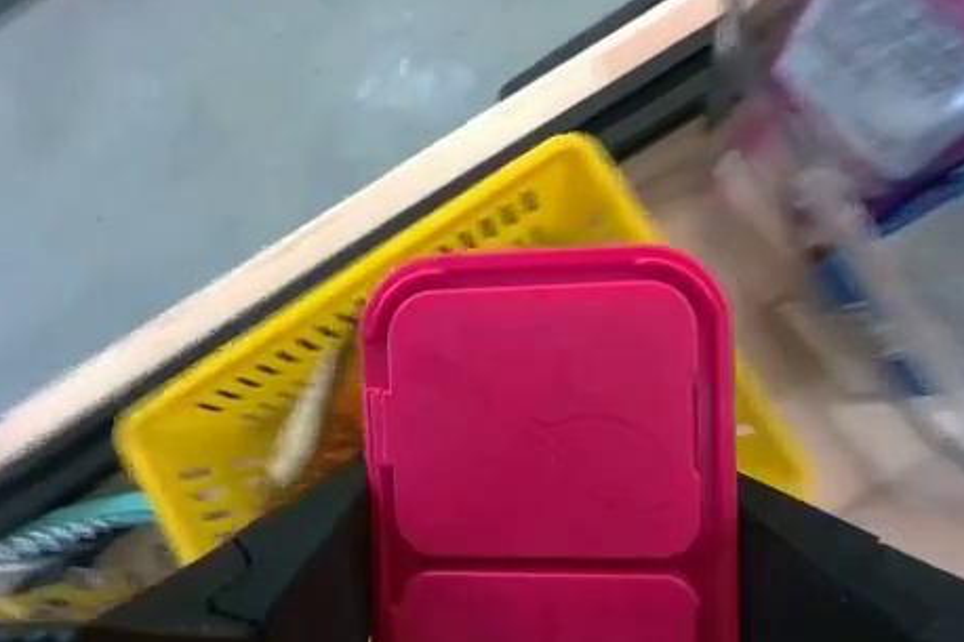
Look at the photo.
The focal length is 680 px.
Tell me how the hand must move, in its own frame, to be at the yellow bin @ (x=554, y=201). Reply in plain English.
0.5 in to the right, 1.3 in up and 4.3 in forward to reach the yellow bin @ (x=554, y=201).
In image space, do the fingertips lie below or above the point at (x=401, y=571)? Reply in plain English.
In the image, the fingertips are above the point at (x=401, y=571).
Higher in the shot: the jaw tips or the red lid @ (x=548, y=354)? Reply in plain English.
The red lid @ (x=548, y=354) is higher in the shot.
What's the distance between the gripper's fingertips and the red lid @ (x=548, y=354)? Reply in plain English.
Something like 1.3 in.
